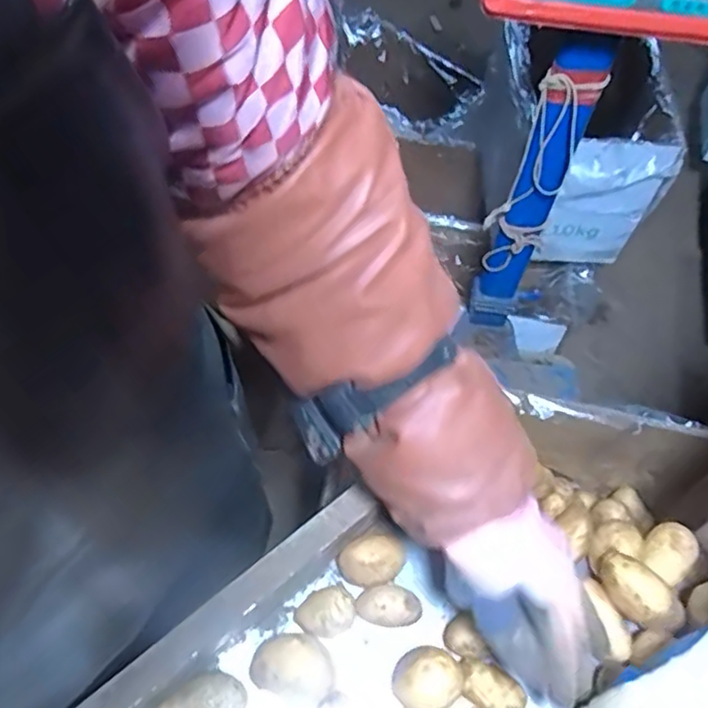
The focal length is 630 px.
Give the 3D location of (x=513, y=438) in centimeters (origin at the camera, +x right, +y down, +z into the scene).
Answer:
(9.8, 5.2, 38.6)

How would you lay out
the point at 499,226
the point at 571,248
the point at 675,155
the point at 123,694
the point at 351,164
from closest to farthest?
the point at 351,164 → the point at 123,694 → the point at 499,226 → the point at 675,155 → the point at 571,248

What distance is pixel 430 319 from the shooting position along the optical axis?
1.178 feet

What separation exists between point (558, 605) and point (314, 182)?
0.961 feet

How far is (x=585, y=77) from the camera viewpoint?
69.6 cm

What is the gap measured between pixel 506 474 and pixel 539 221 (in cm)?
57.6

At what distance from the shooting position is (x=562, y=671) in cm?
39.5

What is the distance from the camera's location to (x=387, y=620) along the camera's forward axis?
1.499ft

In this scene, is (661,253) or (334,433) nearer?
(334,433)

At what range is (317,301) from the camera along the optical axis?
1.117ft

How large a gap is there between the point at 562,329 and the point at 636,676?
81.0 cm

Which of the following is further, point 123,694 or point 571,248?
point 571,248

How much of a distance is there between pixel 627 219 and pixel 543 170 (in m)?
0.448

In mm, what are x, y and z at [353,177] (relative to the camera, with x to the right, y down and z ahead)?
(0, -87, 308)

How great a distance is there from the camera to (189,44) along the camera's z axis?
20.6 centimetres

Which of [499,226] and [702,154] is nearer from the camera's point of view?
[499,226]

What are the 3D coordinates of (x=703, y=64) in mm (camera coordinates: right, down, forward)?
(1231, -1021, 2212)

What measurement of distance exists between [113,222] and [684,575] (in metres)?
0.514

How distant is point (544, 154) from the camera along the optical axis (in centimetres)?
78.3

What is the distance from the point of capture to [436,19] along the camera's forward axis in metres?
2.380

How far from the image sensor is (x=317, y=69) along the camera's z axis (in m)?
0.271

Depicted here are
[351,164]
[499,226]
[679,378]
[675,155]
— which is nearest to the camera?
[351,164]

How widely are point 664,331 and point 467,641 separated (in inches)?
53.20
